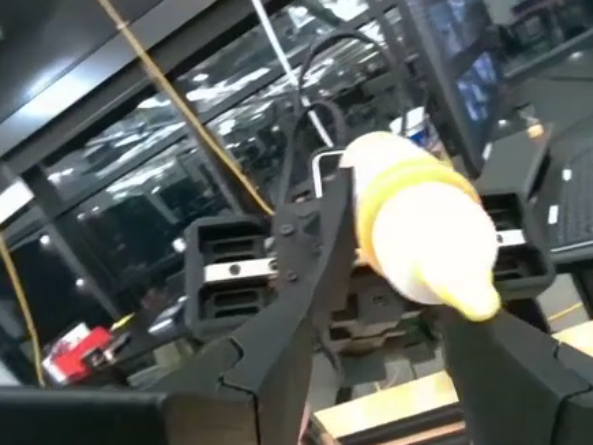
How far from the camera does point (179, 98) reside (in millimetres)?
3418

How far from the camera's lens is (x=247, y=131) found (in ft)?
11.175

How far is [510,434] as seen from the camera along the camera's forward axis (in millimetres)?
69

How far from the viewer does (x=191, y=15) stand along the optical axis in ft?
10.340

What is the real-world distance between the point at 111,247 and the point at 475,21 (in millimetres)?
3568

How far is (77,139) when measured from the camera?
3641 mm

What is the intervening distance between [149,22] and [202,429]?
3.619 m

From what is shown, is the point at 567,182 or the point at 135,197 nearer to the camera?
the point at 567,182

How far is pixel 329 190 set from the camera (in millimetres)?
178

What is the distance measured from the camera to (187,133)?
3506 millimetres

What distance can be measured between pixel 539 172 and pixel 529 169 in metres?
0.037

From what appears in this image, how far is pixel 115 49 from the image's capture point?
3.299 metres

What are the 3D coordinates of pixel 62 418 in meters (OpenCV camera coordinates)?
(-0.019, 0.016, 0.037)

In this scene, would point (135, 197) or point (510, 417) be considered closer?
point (510, 417)

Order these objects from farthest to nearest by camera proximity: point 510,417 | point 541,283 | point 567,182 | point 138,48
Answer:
point 138,48 > point 567,182 > point 541,283 > point 510,417

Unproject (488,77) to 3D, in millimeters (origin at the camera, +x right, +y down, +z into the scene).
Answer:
(439, -332, 969)

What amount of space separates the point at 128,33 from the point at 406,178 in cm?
360.2

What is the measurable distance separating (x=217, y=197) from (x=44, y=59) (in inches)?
62.34

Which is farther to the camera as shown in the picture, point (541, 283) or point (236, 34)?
point (236, 34)

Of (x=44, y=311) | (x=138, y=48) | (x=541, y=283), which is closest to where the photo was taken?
(x=541, y=283)

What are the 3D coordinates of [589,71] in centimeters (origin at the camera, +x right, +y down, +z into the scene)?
(209.4, -108.0, 295.8)

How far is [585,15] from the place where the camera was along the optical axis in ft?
9.396

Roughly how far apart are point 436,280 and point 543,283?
0.522 feet
